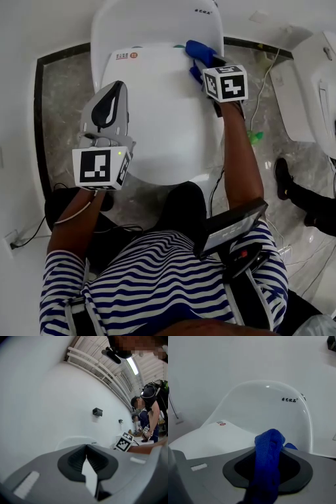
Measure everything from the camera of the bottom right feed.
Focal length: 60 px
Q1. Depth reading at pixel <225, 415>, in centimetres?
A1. 30.8 cm

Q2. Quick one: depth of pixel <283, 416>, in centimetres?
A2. 16.8 cm

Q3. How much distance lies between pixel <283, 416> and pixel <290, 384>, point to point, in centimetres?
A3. 32.8 cm

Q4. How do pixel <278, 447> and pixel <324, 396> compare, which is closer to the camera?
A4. pixel <278, 447>

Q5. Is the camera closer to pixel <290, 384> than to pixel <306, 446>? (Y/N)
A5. N

